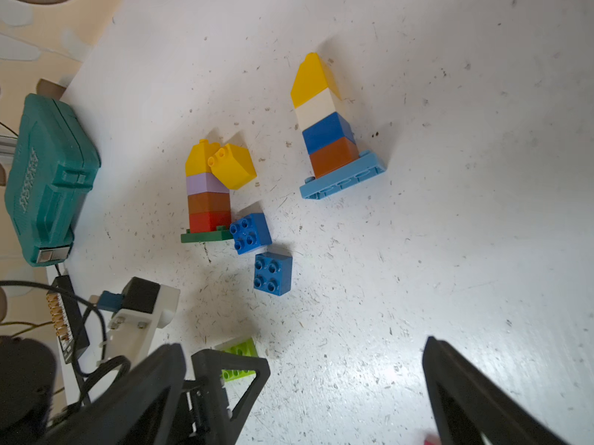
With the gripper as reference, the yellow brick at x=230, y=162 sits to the left.
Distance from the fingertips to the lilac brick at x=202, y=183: 8.5 inches.
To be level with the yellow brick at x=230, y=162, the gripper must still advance 7.2 inches.
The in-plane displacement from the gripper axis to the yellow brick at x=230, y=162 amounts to 2.8 inches to the left and 0.9 inches up.
